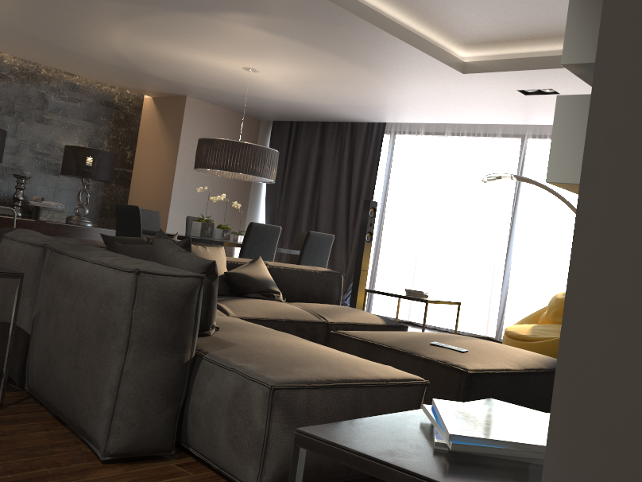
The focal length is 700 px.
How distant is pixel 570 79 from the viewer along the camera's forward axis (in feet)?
18.4

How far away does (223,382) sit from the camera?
2.51 metres

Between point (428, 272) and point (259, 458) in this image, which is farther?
point (428, 272)

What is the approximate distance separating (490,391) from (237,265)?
2236 millimetres

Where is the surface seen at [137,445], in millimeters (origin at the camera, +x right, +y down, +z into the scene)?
(-633, 708, 2541)

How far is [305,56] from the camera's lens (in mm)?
6313

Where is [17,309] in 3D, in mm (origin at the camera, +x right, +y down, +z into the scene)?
(-1242, 278, 3064)

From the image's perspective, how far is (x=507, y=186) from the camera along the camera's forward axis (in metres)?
8.18

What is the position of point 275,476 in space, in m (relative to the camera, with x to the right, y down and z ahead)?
(-0.14, 0.76, 2.31)

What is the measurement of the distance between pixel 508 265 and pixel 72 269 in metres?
6.00

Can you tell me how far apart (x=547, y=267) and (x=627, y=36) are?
24.7 ft

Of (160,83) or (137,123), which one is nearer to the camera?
(160,83)

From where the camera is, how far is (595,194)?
1.89ft

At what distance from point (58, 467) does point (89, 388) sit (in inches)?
11.1

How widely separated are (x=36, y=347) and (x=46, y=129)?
6.50 m

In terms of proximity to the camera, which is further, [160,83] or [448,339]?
[160,83]

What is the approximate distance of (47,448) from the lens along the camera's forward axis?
2625 millimetres

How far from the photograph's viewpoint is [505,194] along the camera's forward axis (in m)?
8.18

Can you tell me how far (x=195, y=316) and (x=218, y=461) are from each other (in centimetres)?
52

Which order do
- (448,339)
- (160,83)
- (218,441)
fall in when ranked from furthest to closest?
(160,83) → (448,339) → (218,441)

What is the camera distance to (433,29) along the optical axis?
5.51 metres

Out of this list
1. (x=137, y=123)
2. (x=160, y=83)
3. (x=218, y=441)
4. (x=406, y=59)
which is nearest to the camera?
(x=218, y=441)

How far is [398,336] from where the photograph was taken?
12.3 feet
